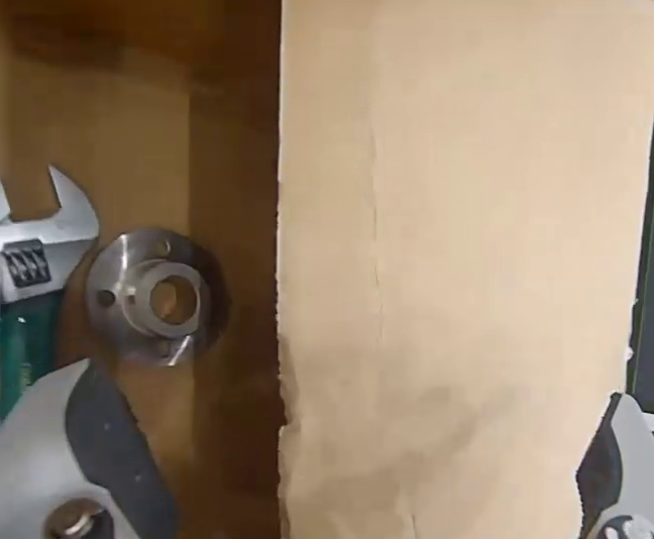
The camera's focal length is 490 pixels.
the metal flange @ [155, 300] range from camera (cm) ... 20.8
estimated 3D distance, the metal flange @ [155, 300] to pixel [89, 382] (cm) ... 11.0
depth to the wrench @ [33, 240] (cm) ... 18.1
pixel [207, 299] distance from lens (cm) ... 22.1
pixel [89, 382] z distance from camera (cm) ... 10.1
